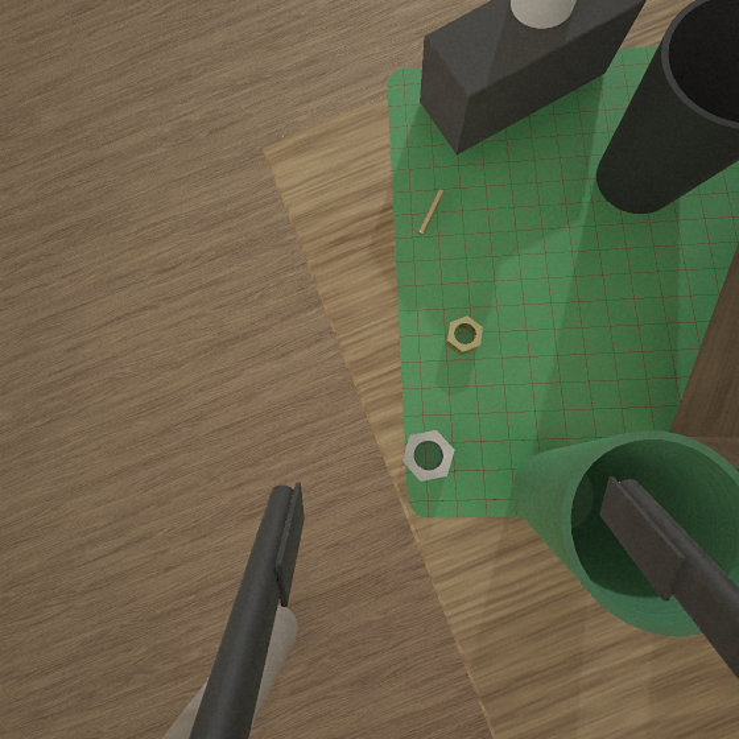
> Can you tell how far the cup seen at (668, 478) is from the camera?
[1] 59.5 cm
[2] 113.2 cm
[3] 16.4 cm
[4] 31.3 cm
[3]
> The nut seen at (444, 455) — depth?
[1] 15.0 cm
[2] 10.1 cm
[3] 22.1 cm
[3]
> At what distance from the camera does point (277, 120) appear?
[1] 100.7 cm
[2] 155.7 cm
[1]
